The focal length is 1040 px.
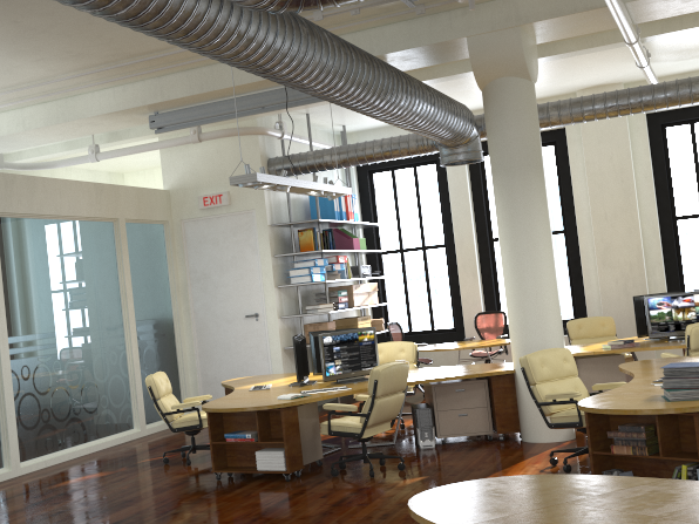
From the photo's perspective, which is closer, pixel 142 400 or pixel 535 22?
pixel 535 22

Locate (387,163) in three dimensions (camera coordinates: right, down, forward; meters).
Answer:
(0.62, -1.71, 18.57)

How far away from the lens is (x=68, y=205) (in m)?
12.9

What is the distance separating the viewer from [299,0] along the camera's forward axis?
603 centimetres

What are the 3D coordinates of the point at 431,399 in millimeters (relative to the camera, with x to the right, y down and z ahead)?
(839, 1470, 11493)

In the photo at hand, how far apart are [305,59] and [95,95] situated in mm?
5404

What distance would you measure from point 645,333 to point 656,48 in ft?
12.5

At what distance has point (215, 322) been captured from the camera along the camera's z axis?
1540cm

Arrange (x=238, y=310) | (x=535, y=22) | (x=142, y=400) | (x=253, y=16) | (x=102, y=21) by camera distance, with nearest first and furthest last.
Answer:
(x=253, y=16) → (x=102, y=21) → (x=535, y=22) → (x=142, y=400) → (x=238, y=310)

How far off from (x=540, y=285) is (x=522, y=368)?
5.40ft

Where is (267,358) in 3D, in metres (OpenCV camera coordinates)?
(-1.18, 1.40, 15.14)

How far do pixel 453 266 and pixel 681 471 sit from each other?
10.8 meters

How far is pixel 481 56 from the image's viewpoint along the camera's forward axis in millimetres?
10952

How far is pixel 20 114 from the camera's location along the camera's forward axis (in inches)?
498

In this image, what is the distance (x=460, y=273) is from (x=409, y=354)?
503 cm

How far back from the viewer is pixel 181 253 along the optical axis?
611 inches

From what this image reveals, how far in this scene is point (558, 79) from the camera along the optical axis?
15.9 meters

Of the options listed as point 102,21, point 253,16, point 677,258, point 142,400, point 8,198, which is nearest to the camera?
point 253,16

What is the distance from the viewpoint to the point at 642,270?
55.5ft

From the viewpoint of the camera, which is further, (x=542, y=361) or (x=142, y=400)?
(x=142, y=400)

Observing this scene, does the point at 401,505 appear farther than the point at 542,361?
No

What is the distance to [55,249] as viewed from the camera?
41.5ft

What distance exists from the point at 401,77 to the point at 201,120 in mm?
3278
